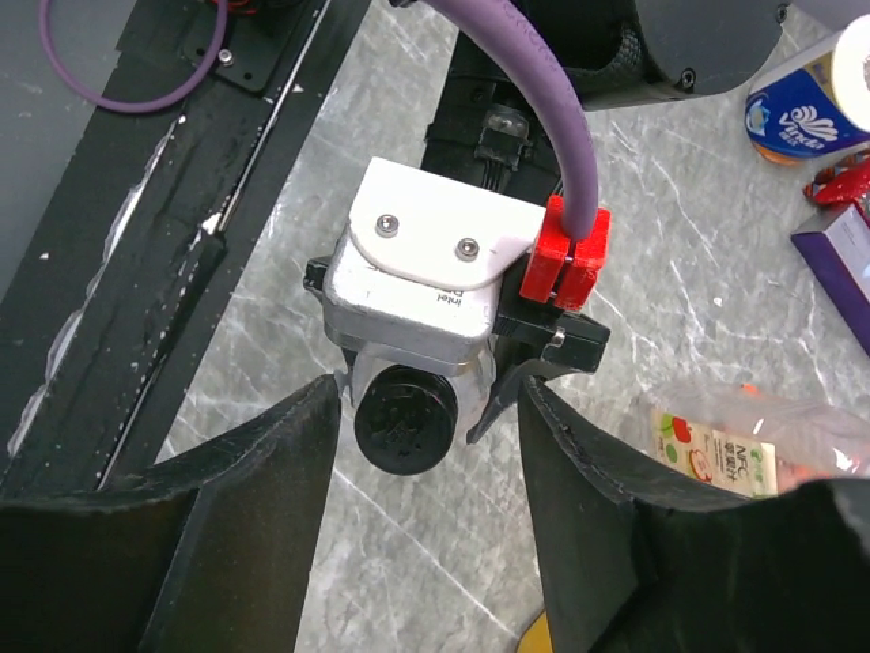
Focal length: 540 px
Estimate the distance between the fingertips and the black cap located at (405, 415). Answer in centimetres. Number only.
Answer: 1.2
